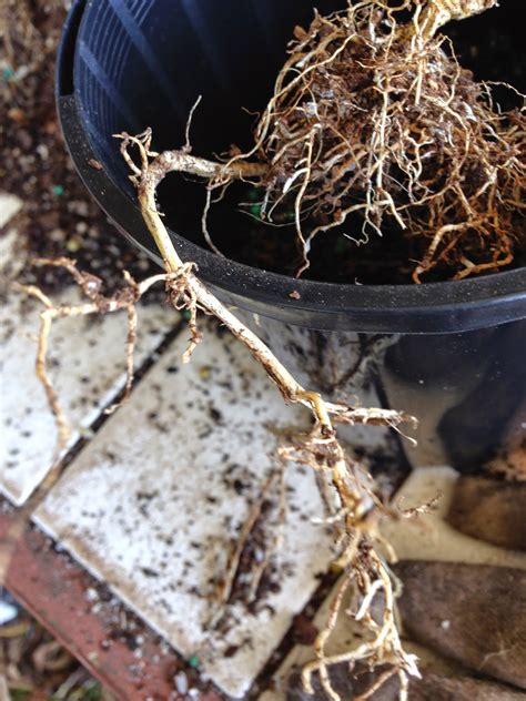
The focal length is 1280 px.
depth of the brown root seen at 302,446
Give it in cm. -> Somewhere near 58.7 centimeters.
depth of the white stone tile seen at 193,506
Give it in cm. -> Somewhere near 81.5 centimeters.
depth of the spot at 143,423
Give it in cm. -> Somewhere near 84.6 centimeters.
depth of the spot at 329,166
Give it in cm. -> Somewhere near 62.0 centimeters.
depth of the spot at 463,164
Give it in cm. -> Somewhere near 63.4 centimeters.
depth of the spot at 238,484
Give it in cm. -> Somewhere near 81.5 centimeters.
